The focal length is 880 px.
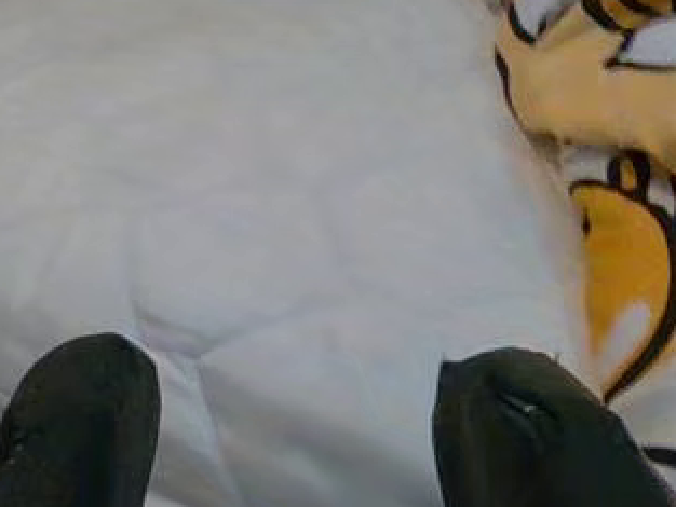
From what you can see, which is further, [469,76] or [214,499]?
[469,76]

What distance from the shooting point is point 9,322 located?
1.584 feet

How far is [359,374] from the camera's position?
384mm

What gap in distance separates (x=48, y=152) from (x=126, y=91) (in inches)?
3.07

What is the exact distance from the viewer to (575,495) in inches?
2.88

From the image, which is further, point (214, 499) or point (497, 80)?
point (497, 80)

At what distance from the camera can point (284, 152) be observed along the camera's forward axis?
521 millimetres

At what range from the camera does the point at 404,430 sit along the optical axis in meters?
0.363

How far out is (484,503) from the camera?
0.090m

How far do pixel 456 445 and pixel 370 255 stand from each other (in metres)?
0.331

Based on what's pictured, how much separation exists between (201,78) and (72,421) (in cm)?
56.1

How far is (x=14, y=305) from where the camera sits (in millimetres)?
487

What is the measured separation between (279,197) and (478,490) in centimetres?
39.9

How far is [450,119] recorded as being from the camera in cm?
50.7

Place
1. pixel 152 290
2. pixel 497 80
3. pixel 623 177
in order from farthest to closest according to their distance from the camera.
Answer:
pixel 497 80
pixel 152 290
pixel 623 177

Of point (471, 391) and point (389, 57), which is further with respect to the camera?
point (389, 57)

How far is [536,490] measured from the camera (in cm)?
7.8

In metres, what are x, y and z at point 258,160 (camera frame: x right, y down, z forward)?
(-0.048, -0.054, 0.519)

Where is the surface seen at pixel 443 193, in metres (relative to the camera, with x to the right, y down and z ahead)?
(0.052, -0.030, 0.455)

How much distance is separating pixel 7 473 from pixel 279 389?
32.7cm

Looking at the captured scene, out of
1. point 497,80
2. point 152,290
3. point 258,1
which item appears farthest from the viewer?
point 258,1

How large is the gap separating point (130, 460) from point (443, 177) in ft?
1.280

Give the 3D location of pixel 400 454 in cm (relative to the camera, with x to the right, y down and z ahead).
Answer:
(2.5, 8.3, 36.0)
